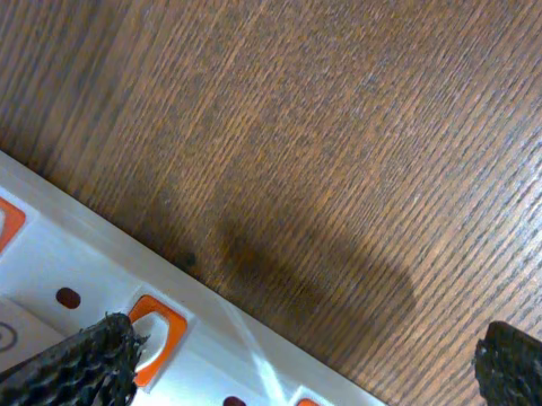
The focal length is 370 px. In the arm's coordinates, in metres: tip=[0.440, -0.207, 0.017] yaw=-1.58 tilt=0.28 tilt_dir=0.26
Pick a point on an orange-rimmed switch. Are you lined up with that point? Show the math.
Orange-rimmed switch: at (147, 306)
Where the gripper would land: (316, 295)
Error right in the picture ≈ -0.047 m
Error up in the picture ≈ 0.004 m
Picture right, in the arm's axes = (cos(yaw), sin(yaw)) = (cos(-1.58), sin(-1.58)) = (-0.009, -1.000)
Picture up, in the arm's axes = (-sin(yaw), cos(yaw)) = (1.000, -0.009)
Move = error right * picture right + error up * picture up = -0.047 * (-0.009, -1.000) + 0.004 * (1.000, -0.009) = (0.004, 0.047) m
Goal = tip + move = (0.440, -0.207) + (0.004, 0.047) = (0.444, -0.160) m
Length of the move = sqrt(0.004^2 + 0.047^2) = 0.047 m
Lined up (within 0.02 m)? 0.047 >= 0.02, so no
